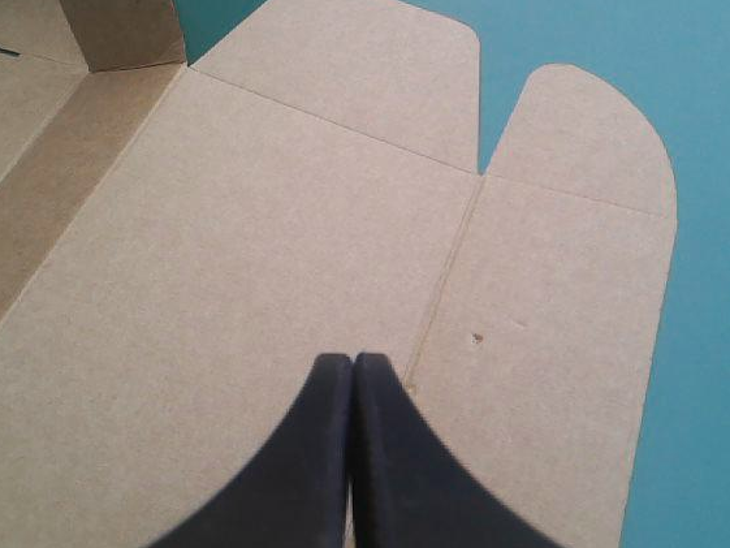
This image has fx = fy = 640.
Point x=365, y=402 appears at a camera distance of 3.9 in.
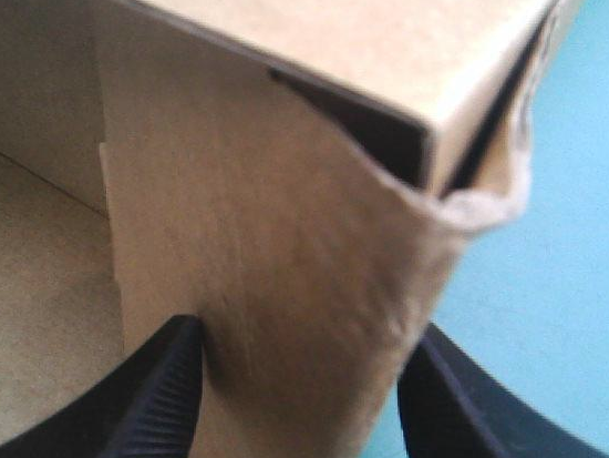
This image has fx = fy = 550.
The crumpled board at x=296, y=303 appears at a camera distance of 3.7 in.
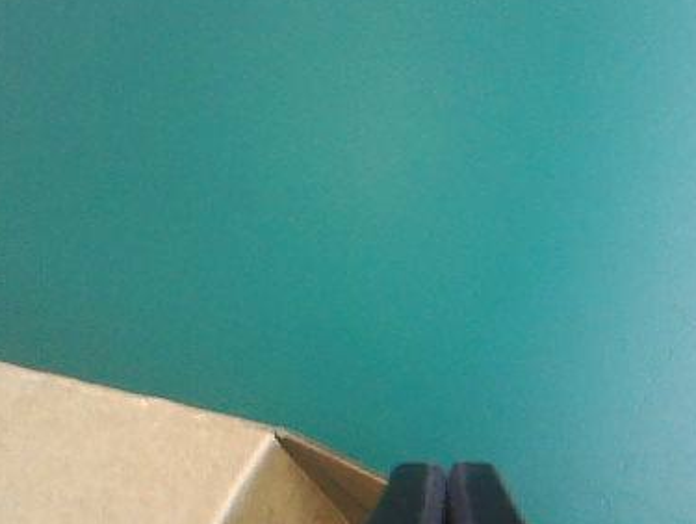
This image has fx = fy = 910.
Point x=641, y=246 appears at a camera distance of 15.0 in.
